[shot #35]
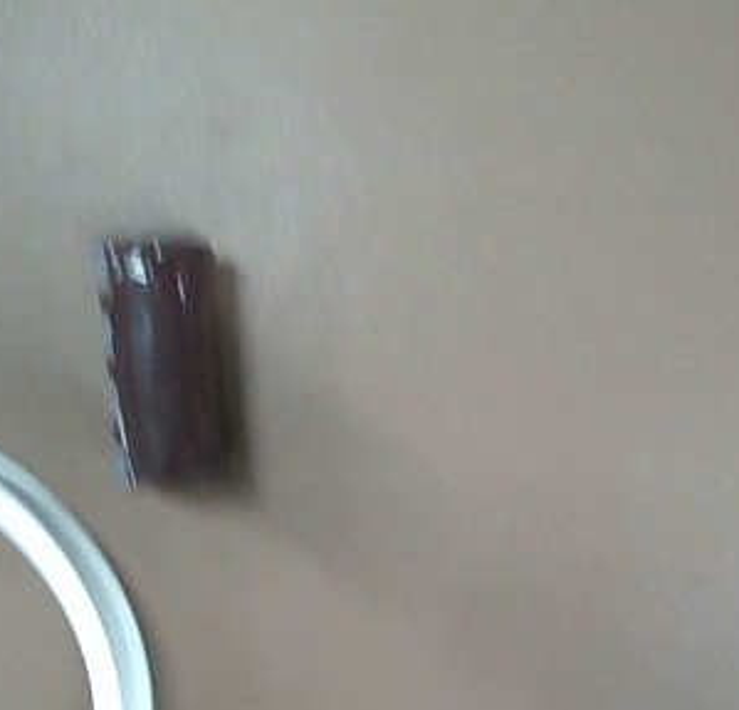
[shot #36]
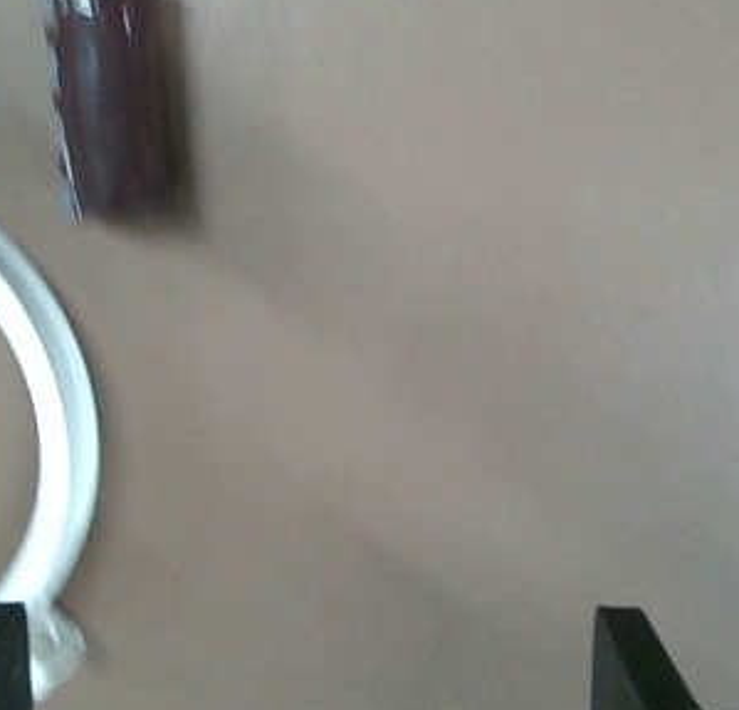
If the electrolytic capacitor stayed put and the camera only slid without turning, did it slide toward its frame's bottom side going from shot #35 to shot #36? yes
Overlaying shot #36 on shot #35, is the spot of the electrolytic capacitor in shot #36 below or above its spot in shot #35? above
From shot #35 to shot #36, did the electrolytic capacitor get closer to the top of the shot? yes
